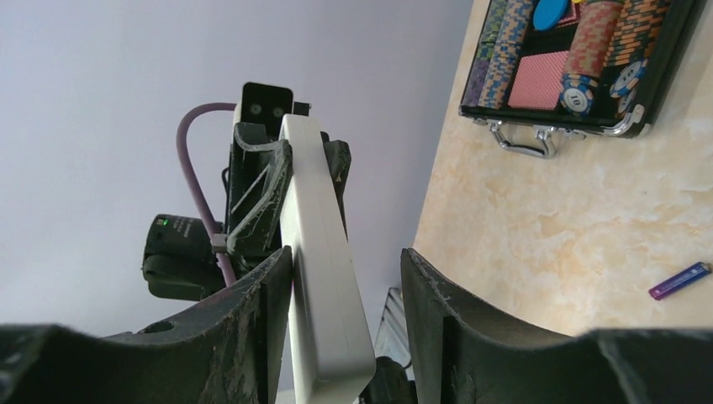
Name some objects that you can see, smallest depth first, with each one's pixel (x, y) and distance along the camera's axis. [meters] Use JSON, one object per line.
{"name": "purple marker", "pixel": [694, 273], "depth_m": 0.269}
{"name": "poker chip", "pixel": [631, 76], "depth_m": 0.322}
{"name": "poker chip", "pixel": [625, 102], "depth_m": 0.329}
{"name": "poker chip", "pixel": [577, 98], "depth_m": 0.372}

